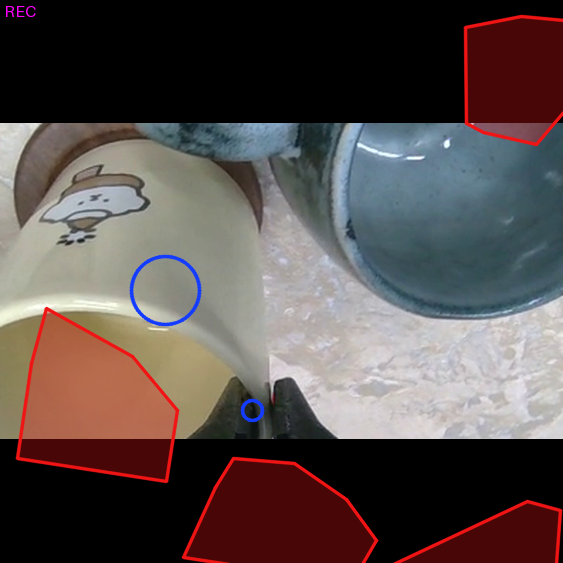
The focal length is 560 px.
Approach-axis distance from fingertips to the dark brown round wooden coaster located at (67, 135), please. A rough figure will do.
82 millimeters
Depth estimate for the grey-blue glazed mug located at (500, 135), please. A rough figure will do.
182 millimeters
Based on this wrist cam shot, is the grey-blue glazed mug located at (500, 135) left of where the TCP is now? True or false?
False
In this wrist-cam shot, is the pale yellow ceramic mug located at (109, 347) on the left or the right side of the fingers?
Left
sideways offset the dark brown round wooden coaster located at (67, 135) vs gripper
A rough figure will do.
Left: 65 millimeters
